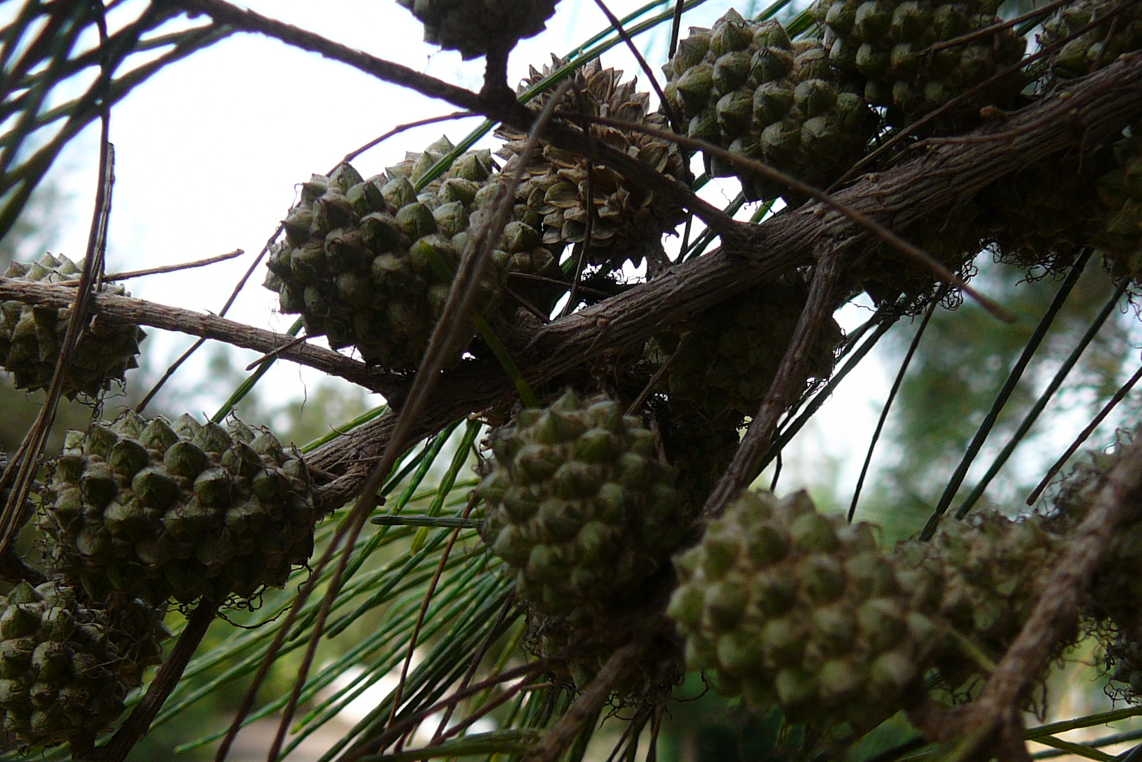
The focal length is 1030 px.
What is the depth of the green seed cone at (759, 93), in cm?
10.3
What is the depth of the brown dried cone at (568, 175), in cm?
11.0
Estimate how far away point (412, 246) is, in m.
0.089
